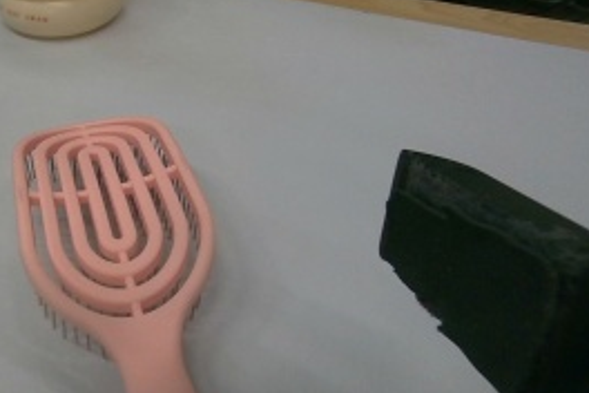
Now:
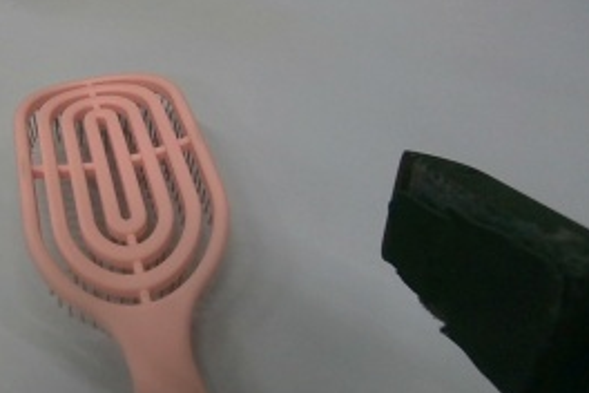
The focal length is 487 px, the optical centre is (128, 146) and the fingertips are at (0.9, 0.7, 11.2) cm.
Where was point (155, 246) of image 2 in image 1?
[145, 263]
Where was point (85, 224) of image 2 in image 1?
[79, 244]
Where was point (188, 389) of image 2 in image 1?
out of view
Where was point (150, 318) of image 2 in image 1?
[142, 329]
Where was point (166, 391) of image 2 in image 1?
out of view
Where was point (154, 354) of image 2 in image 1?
[146, 364]
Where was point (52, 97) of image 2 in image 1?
[48, 137]
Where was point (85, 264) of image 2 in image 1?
[80, 280]
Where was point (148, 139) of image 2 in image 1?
[138, 170]
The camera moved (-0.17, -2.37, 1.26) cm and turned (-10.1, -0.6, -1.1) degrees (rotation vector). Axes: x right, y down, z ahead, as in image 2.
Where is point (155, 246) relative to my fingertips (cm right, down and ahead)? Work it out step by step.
Match in image 1: (145, 263)
Lens distortion: small
With the camera's turn undone = (145, 263) rotated by (10.1, 0.6, 1.1) degrees = (148, 175)
Shift in y = 175 - 246 = -71 px
Pixels from centre = 175 - 146 = 29 px
Depth = (focal length * move down - pixels from centre * move ahead) / shift = (487 * (-2.37) - 29 * 1.26) / (-71) = (-1154.19 - 36.54) / (-71) = -1190.73 / (-71) = 16.8 cm
Right of the camera = (x - centre x) * depth / focal length = (155 - 128) * 16.8 / 487 = 0.9 cm
Down from the camera = (y - centre y) * depth / focal length = (246 - 146) * 16.8 / 487 = 3.4 cm
Offset = (right, down, depth) - fingertips = (0.9, 3.4, 16.8) - (0.9, 0.7, 11.2) = (0.0, 2.7, 5.6) cm
Would the fingertips close on that exact spot? no
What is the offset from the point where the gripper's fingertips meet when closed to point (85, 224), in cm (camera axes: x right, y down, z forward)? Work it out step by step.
Match in image 1: (79, 244)
Lens distortion: small
With the camera's turn undone = (79, 244) rotated by (10.1, 0.6, 1.1) degrees = (84, 156)
Shift in y = 156 - 224 = -68 px
Pixels from centre = 156 - 146 = 10 px
Depth = (focal length * move down - pixels from centre * move ahead) / shift = (487 * (-2.37) - 10 * 1.26) / (-68) = (-1154.19 - 12.6) / (-68) = -1166.79 / (-68) = 17.2 cm
Right of the camera = (x - centre x) * depth / focal length = (85 - 128) * 17.2 / 487 = -1.5 cm
Down from the camera = (y - centre y) * depth / focal length = (224 - 146) * 17.2 / 487 = 2.8 cm
Offset = (right, down, depth) - fingertips = (-1.5, 2.8, 17.2) - (0.9, 0.7, 11.2) = (-2.4, 2.1, 6.0) cm
Would the fingertips close on that exact spot? no
